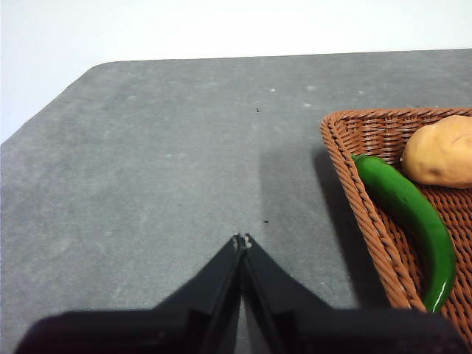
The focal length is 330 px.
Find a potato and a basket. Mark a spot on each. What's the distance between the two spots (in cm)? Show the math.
Potato: at (442, 151), depth ≈ 28.2 cm
Basket: at (369, 221), depth ≈ 21.3 cm
Offset in the image plane ≈ 10.1 cm
Depth offset = 28.2 − 21.3 = 6.9 cm
Total distance = √(offset in the image plane² + depth offset²) = √(10.1² + 6.9²) = 12.2 cm
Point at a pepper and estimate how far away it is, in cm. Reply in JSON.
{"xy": [410, 218], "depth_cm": 25.5}
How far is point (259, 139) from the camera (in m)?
0.43
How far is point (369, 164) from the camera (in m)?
0.30
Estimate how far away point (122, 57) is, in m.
0.71
